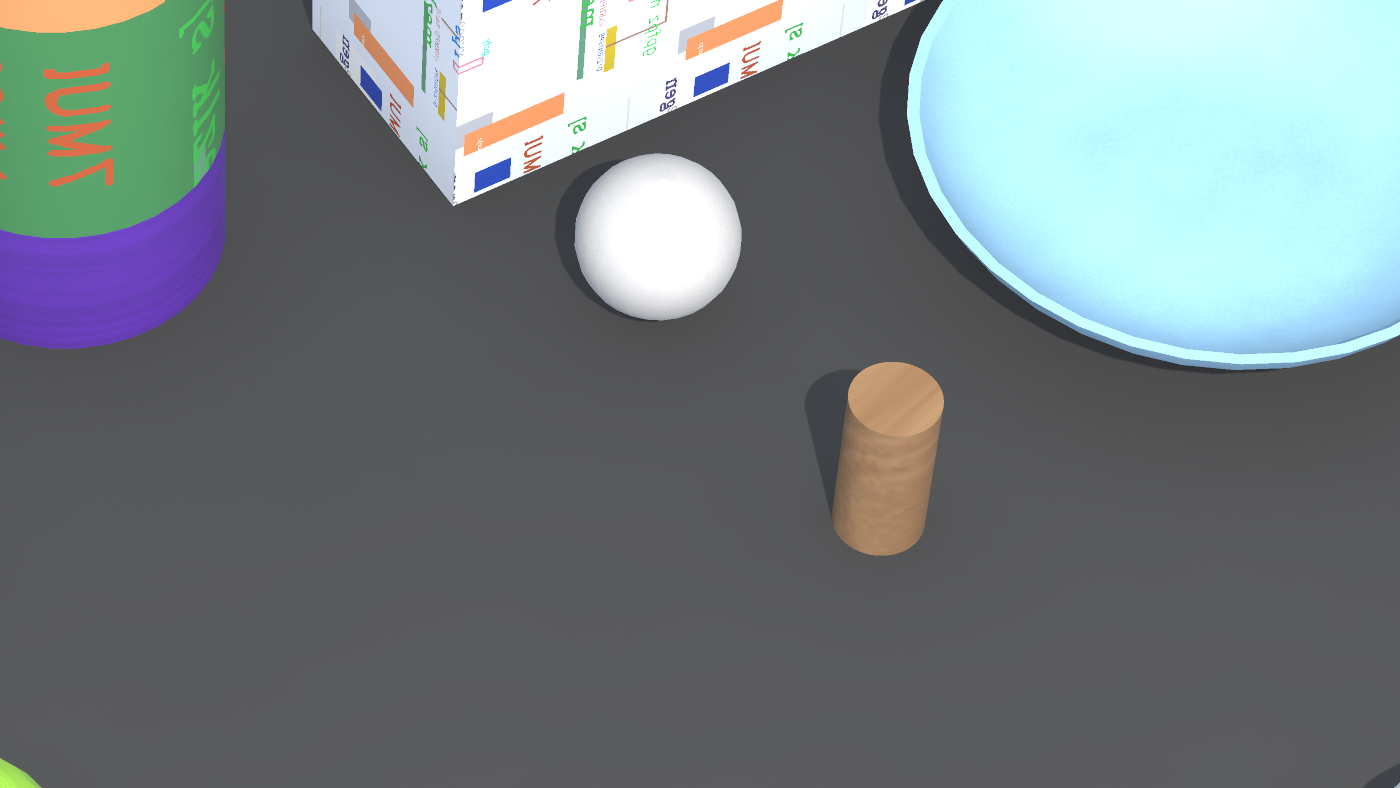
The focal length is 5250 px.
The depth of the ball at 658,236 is 1.23 meters.
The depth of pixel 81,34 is 1.16 meters.
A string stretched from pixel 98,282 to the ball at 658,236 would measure 0.13 meters.
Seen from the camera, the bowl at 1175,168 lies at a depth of 1.30 meters.
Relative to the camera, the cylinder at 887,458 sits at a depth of 1.19 meters.
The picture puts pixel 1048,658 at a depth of 1.20 meters.
